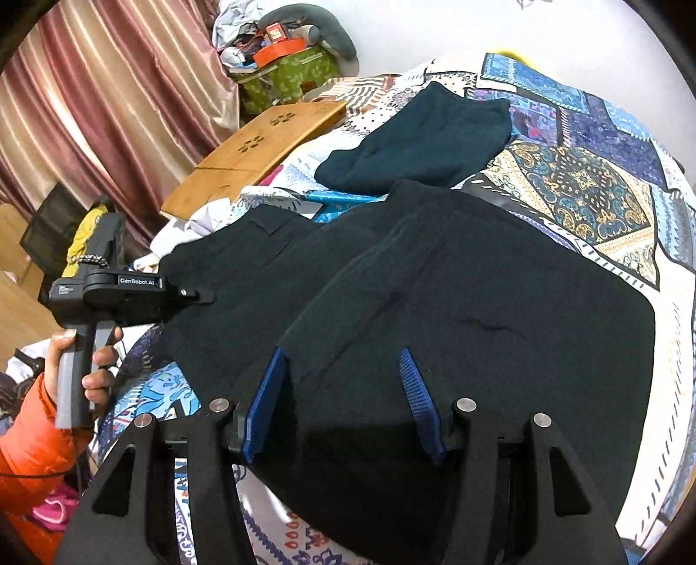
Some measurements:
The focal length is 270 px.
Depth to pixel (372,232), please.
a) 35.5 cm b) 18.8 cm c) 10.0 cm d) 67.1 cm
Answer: b)
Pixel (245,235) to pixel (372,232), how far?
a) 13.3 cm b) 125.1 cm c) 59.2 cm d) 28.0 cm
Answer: a)
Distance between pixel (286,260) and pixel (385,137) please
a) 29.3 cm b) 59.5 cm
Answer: a)
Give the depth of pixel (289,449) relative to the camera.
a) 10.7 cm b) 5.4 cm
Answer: a)
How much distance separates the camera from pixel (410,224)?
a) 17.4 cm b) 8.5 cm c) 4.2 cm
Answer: a)
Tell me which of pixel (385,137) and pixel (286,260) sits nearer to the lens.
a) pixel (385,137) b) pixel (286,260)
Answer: b)
